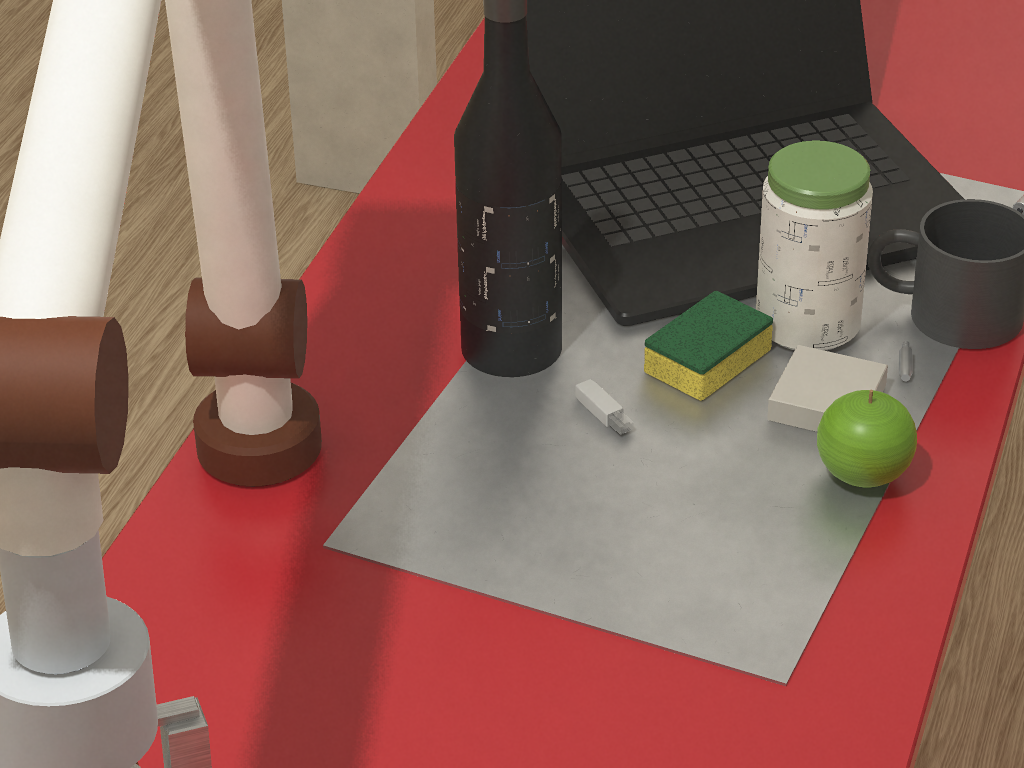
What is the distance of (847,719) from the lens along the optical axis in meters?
1.505

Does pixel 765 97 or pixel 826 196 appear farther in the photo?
pixel 765 97

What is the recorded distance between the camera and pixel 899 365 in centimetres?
177.8

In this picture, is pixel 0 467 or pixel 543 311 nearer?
pixel 0 467

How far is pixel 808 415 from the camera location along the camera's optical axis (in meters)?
1.722

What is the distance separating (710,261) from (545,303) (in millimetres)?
183

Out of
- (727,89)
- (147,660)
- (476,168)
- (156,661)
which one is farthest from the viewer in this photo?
(727,89)

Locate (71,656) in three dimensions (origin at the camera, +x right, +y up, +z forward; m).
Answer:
(-0.202, -0.125, 1.108)

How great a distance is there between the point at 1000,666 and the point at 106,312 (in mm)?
1348

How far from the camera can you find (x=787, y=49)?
203.4 cm

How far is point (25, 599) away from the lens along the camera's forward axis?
1088 millimetres

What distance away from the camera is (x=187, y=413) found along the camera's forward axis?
319.9 cm

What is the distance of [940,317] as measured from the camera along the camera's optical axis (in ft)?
5.902

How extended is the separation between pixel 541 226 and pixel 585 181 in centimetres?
26.7

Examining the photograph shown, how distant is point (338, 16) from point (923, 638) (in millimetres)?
2060

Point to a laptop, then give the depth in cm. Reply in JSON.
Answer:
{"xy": [705, 136], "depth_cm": 202.7}

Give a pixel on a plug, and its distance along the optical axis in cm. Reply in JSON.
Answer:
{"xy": [905, 361], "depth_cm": 177.7}

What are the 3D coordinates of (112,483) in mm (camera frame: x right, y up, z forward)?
(-511, -127, 3086)

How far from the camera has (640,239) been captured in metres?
1.904
